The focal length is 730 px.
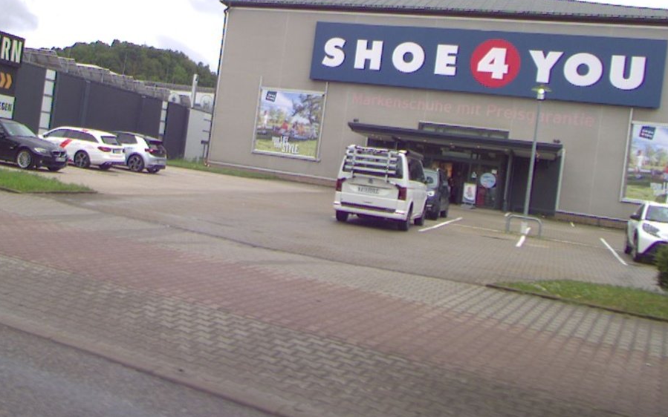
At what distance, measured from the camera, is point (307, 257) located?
1182 centimetres

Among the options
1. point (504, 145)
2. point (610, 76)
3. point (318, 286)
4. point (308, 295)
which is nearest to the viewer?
point (308, 295)

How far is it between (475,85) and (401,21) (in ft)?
18.1

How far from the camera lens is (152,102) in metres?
55.7

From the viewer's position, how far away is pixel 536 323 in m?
8.80

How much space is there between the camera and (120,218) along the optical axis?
43.5 feet

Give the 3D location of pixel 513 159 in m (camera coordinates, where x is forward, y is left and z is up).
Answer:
(36.85, -8.45, 2.35)

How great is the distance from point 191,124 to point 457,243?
47790 mm

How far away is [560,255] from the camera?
18.6 meters

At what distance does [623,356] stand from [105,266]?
5.51 meters

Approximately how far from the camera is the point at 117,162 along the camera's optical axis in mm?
27111

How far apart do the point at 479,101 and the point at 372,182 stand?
23.7 m

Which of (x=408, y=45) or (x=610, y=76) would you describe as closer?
(x=610, y=76)

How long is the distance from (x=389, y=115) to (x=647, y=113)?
12655mm

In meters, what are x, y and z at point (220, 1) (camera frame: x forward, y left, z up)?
(44.33, 7.07, 12.34)

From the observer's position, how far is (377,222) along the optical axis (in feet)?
68.6

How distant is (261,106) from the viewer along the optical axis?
43917 mm

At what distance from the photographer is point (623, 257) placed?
21.1 meters

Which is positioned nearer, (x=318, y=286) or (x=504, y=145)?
(x=318, y=286)

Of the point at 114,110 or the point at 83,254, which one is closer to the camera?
the point at 83,254

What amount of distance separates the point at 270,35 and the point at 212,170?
980 centimetres

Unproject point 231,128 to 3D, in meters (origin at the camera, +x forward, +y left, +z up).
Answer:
(44.57, 6.33, 4.74)

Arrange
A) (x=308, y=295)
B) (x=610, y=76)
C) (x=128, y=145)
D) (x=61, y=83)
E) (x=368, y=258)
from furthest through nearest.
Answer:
(x=61, y=83)
(x=610, y=76)
(x=128, y=145)
(x=368, y=258)
(x=308, y=295)
